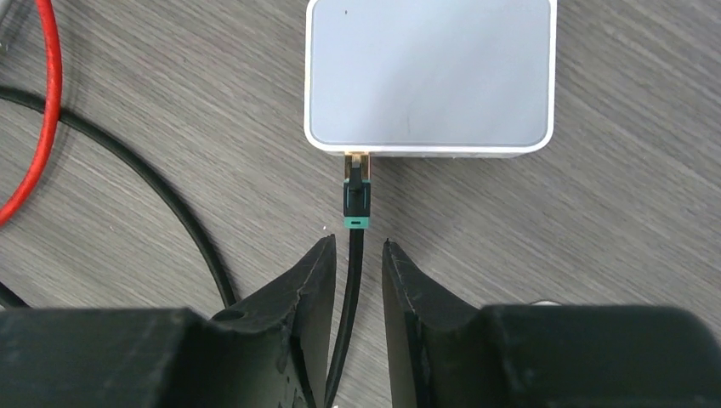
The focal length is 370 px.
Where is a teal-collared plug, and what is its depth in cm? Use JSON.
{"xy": [356, 184], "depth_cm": 16.4}
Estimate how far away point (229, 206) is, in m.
0.20
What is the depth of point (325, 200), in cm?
19.5
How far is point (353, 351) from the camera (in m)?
0.21
